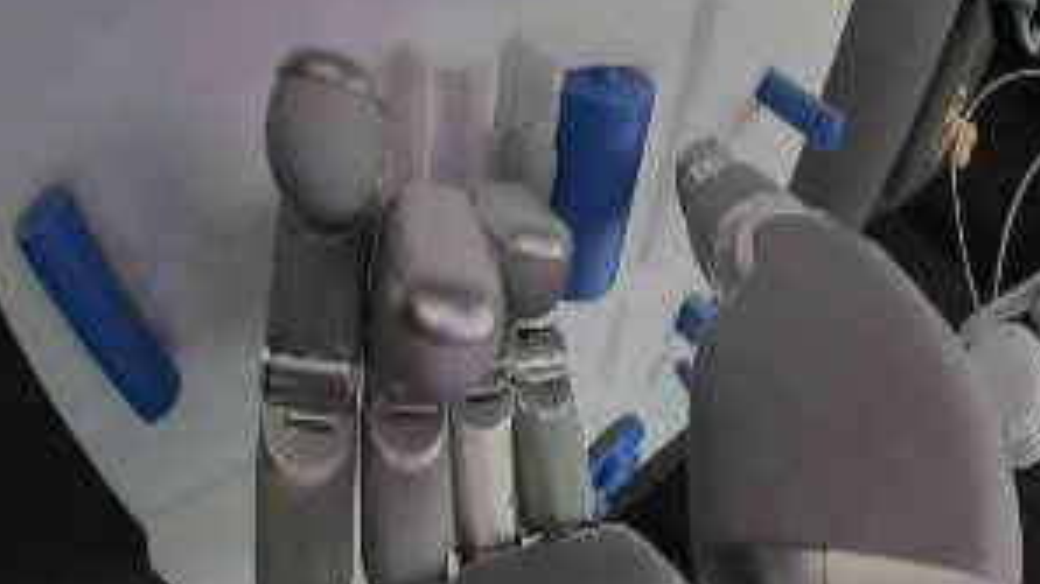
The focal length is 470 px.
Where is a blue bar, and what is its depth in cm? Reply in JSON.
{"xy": [824, 131], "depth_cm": 19.3}
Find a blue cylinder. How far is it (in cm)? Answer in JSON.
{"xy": [604, 106], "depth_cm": 12.1}
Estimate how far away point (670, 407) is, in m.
0.396
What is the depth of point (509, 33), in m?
0.126
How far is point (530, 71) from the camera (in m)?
0.137
